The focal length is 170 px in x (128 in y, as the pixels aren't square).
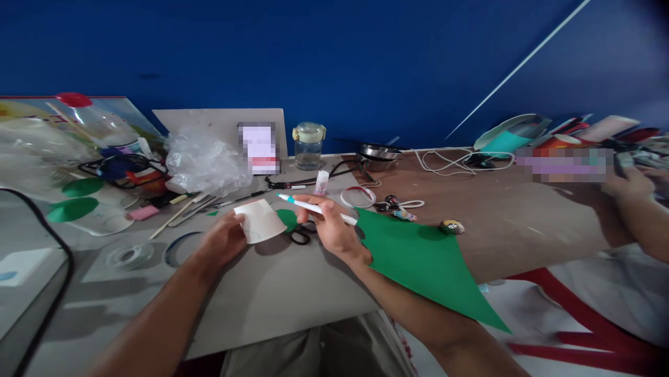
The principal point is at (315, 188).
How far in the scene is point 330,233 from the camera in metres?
0.206

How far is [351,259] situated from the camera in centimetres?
22.5

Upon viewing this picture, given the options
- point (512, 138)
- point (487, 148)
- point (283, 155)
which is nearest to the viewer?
point (283, 155)

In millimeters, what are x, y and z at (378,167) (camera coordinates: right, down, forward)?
(191, -85, 508)

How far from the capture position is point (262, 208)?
0.850ft

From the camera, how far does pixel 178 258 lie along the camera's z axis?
29.2 centimetres

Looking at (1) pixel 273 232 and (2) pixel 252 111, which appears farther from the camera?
(2) pixel 252 111

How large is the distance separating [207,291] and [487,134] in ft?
3.211

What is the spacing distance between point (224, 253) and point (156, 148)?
0.386m

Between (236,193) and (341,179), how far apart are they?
0.279 m

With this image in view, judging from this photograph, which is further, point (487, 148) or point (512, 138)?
point (487, 148)

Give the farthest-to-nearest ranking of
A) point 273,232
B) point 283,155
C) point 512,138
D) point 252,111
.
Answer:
point 512,138 → point 283,155 → point 252,111 → point 273,232

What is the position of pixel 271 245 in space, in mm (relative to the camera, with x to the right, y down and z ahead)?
(-84, 145, 320)

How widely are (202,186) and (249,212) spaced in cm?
15.6

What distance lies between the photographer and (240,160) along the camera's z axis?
0.387 meters

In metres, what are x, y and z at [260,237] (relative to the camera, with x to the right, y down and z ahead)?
(-0.083, 0.096, 0.247)

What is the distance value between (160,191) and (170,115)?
217 millimetres

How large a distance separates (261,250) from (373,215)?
0.833ft

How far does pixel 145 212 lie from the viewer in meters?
0.339

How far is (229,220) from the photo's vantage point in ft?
0.773

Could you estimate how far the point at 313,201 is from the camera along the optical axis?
221 millimetres

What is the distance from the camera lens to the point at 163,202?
369 millimetres
